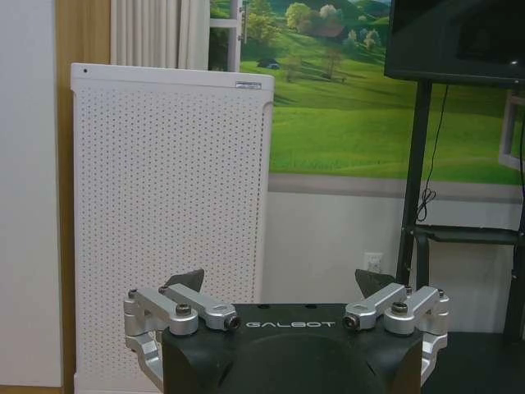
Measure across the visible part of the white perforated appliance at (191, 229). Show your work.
Real span ≈ 54.0 cm
Edges: (75, 229), (263, 229)
Span in the image = 263 − 75 = 188 px
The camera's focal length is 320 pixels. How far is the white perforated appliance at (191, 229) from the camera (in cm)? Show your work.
Depth = focal length × real span ÷ span in the image = 320 × 54.0 ÷ 188 = 91.9 cm
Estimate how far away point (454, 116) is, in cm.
139.3
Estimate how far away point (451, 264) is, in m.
1.484
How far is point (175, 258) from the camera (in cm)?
93.8
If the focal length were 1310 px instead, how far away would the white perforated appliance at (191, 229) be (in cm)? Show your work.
Depth = focal length × real span ÷ span in the image = 1310 × 54.0 ÷ 188 = 376.3 cm
